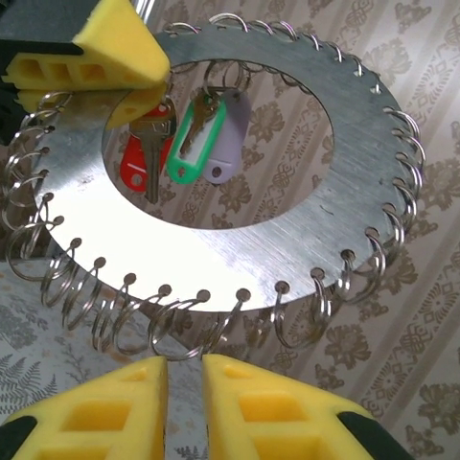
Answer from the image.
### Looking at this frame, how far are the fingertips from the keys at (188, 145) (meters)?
0.121

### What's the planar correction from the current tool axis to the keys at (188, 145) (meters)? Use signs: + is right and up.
(0.003, 0.031)

